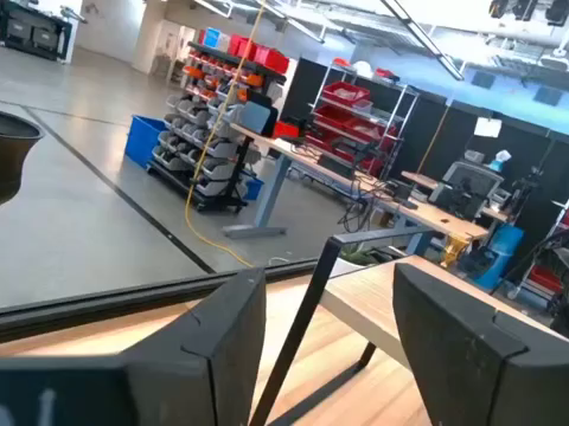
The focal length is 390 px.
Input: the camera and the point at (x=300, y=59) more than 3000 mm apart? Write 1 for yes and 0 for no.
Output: 1
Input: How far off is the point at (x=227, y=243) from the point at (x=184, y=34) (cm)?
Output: Around 387.0 cm, point to point.
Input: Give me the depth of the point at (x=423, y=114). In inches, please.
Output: The point at (x=423, y=114) sits about 193.1 in away.
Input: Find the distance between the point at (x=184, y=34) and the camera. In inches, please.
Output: The point at (x=184, y=34) sits about 212.0 in away.
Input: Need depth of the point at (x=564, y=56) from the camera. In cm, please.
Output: Approximately 410.6 cm.
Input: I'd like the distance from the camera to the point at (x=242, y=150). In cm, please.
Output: 321.0 cm or so.
